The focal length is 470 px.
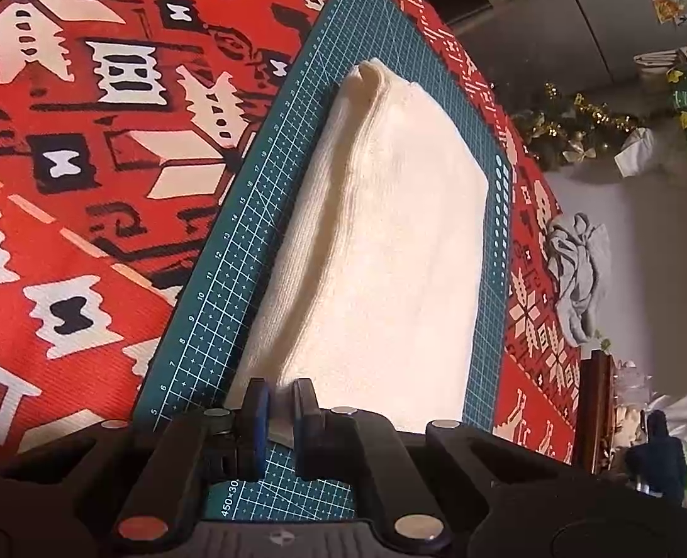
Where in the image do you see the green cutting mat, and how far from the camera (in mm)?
(220,277), 192 mm

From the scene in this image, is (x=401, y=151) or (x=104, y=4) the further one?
(x=401, y=151)

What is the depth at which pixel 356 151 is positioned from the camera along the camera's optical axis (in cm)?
21.7

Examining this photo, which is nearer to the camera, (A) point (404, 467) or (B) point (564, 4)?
(A) point (404, 467)

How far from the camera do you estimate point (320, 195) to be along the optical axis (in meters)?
0.214

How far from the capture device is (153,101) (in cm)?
17.9

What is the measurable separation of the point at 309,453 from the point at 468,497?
44mm

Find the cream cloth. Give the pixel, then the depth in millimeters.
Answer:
(384, 246), 211 millimeters

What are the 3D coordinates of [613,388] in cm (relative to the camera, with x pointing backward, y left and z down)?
(-88.6, -60.1, 23.4)

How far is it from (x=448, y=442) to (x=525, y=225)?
487 mm

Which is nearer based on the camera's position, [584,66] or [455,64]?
[455,64]

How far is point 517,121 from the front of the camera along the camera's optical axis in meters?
1.649

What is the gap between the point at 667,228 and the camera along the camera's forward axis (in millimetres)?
1258

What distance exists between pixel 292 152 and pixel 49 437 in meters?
0.178

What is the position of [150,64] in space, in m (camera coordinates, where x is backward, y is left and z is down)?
(-0.178, 0.083, -0.096)

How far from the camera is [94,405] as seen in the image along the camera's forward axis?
14.3 centimetres

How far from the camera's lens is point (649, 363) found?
3.693ft

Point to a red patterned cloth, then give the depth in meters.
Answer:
[44,157], 0.139 meters

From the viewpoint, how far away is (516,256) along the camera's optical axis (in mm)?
480

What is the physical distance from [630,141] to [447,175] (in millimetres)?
1532
